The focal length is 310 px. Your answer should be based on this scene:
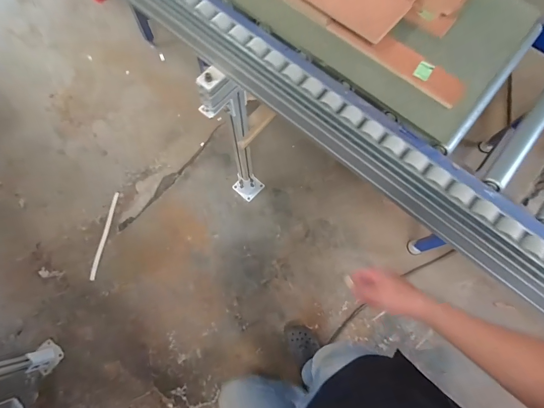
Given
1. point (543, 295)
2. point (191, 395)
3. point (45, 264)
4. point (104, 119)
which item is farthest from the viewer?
point (104, 119)

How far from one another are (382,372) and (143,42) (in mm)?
1996

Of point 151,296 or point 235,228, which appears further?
point 235,228

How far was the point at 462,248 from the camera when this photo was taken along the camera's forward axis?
54.2cm

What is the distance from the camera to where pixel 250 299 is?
1.319m

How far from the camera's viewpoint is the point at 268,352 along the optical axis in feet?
4.163

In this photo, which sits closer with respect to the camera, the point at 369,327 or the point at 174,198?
the point at 369,327

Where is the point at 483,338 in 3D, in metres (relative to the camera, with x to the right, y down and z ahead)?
(0.267, 0.170, 0.388)

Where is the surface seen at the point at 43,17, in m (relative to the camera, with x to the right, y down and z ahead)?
(-1.277, -1.043, 1.721)

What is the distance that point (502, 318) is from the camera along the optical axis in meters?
1.325

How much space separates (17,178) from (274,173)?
122.4 centimetres

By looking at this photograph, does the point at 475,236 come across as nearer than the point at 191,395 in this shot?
Yes

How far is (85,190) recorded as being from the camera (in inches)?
58.19

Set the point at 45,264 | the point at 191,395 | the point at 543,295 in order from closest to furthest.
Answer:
the point at 543,295 < the point at 191,395 < the point at 45,264

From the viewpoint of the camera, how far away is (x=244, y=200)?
57.76 inches

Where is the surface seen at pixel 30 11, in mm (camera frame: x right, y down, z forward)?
(-1323, -1054, 1685)

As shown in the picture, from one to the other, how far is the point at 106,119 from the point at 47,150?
309 mm

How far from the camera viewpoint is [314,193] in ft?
5.211

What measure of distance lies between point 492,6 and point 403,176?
0.887 metres

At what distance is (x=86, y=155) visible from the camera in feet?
4.961

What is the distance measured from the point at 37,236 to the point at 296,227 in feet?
3.884

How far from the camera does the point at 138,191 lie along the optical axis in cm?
147.6

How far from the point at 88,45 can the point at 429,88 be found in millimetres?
1817
